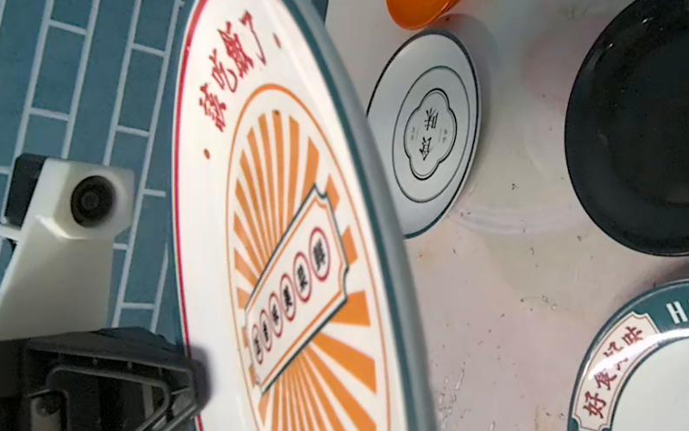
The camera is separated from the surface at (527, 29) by 17 in.
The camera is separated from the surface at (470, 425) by 18 in.
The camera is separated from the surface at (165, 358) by 9 in.
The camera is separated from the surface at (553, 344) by 15 in.
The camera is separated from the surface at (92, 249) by 11 in.
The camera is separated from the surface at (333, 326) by 6 in.
